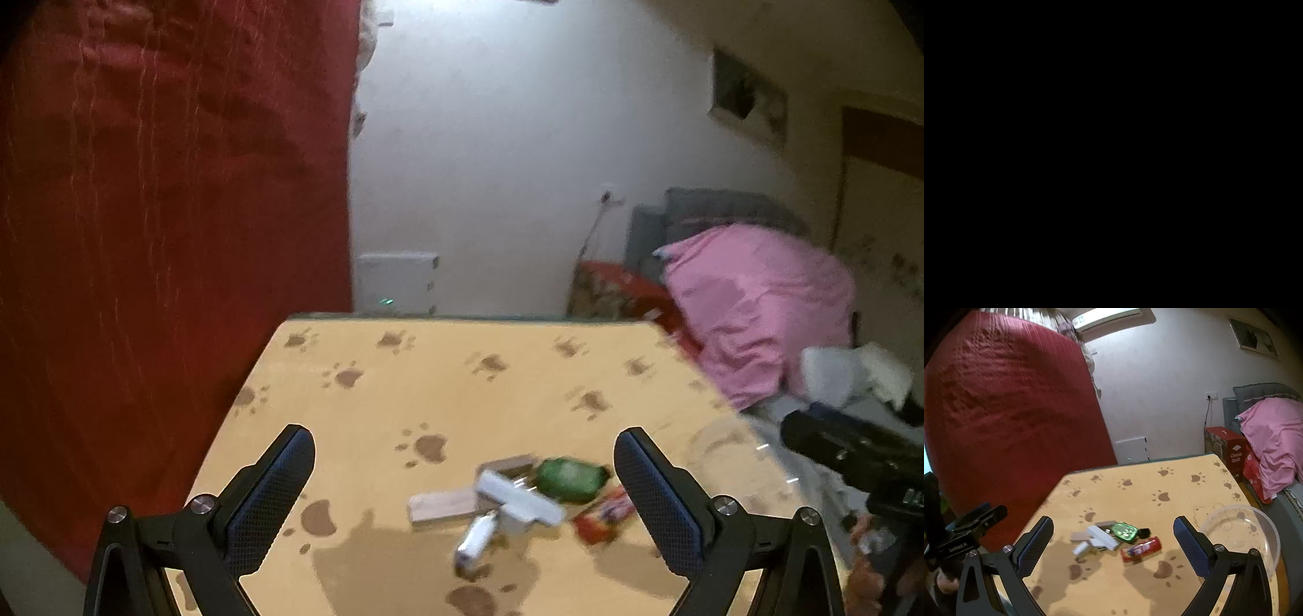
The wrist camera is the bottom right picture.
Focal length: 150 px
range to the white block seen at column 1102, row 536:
13.5 inches
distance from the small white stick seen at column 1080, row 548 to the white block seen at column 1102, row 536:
2.5 inches
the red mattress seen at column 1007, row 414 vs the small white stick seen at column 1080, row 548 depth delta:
6.1 inches
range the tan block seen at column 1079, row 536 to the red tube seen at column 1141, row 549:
7.0 inches
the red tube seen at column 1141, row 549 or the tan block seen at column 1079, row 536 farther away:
The tan block
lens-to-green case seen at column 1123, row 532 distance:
12.6 inches
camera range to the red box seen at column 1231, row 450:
41.1 inches
